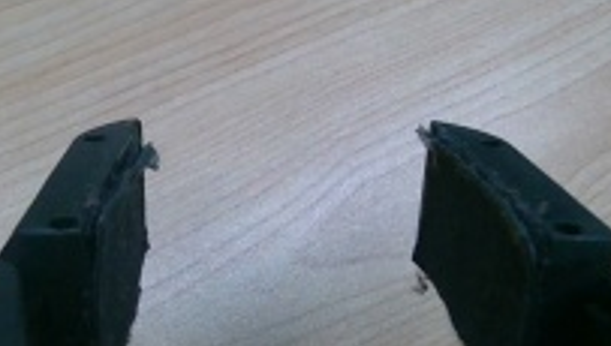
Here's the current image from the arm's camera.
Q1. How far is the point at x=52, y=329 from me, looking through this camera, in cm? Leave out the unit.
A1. 7.3

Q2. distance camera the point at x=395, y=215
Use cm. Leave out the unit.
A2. 15.2

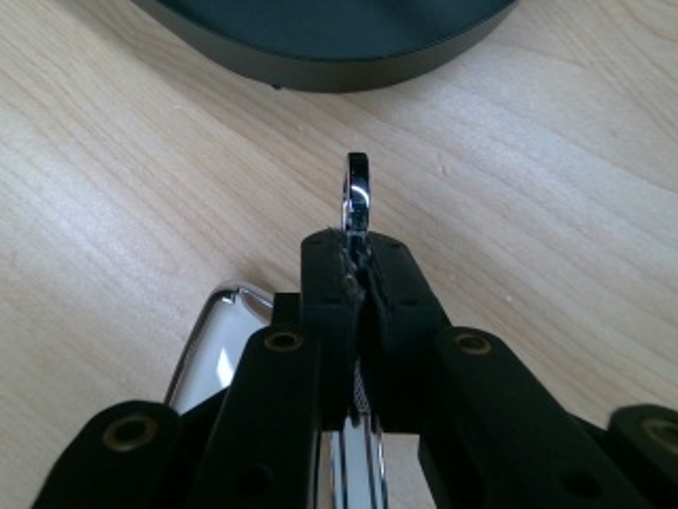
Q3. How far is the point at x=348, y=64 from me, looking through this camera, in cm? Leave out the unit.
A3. 12.0

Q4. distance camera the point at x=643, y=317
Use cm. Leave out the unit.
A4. 15.8

